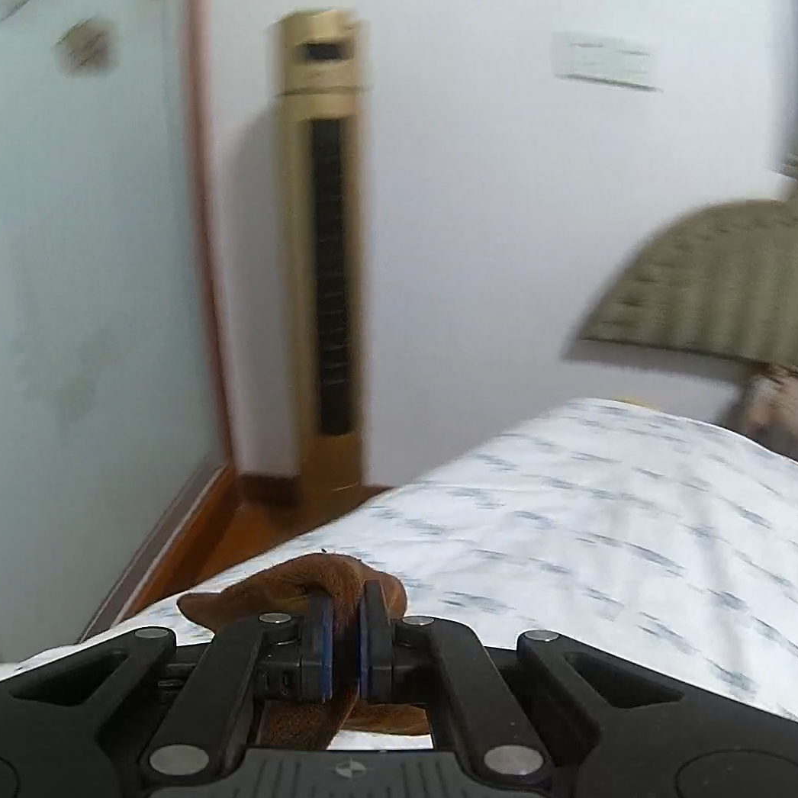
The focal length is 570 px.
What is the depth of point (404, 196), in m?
0.97
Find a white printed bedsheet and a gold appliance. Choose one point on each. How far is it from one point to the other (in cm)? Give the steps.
White printed bedsheet: at (654, 537), depth ≈ 45.2 cm
Gold appliance: at (319, 45), depth ≈ 65.6 cm
Offset across the image ≈ 73.3 cm
Depth offset = 65.6 - 45.2 = 20.4 cm
Straight-line distance = √(offset across the image² + depth offset²) = √(73.3² + 20.4²) = 76.1 cm
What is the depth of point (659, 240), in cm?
86.1
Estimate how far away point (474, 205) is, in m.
0.95
